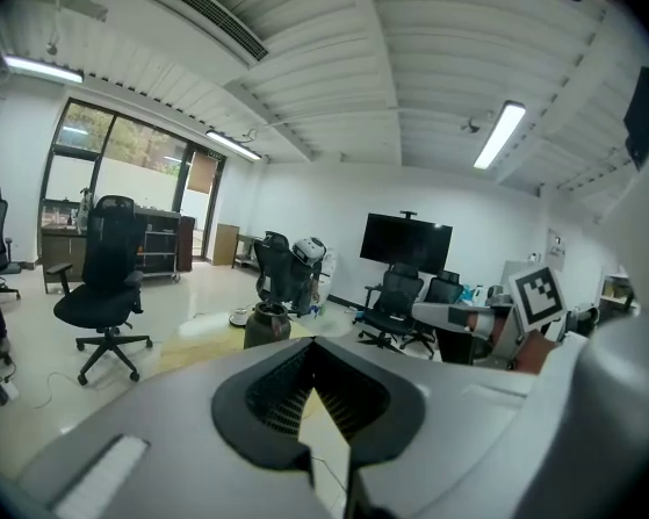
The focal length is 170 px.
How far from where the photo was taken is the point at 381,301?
2.170 metres

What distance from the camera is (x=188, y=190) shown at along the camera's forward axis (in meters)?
3.062

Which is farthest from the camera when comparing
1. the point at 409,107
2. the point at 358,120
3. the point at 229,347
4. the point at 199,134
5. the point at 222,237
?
the point at 222,237

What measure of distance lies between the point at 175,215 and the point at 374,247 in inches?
121.17

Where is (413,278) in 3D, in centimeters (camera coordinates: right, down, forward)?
(112.5, 23.5, 207.7)

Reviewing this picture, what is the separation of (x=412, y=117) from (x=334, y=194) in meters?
1.882

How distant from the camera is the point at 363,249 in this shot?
2.666 m

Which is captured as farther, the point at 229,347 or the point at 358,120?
the point at 358,120

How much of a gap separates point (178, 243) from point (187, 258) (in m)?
0.292

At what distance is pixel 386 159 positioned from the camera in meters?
2.990

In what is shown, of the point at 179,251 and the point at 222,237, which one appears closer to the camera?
the point at 179,251

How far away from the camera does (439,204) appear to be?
8.351ft

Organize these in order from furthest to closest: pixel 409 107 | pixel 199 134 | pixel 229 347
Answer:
1. pixel 199 134
2. pixel 409 107
3. pixel 229 347

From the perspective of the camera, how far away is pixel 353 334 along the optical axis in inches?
87.39

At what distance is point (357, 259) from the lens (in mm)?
3130

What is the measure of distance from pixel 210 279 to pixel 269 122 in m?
2.898

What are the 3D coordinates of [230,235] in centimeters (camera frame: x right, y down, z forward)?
(-227.1, -58.9, 389.8)

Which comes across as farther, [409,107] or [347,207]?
[347,207]

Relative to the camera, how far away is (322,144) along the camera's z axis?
3028 mm

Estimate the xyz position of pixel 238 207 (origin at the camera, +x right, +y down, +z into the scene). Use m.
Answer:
(-2.128, -1.302, 3.979)

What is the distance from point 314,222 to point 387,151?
191.6 centimetres

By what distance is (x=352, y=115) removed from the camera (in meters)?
2.037

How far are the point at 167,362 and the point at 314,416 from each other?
43.1 cm
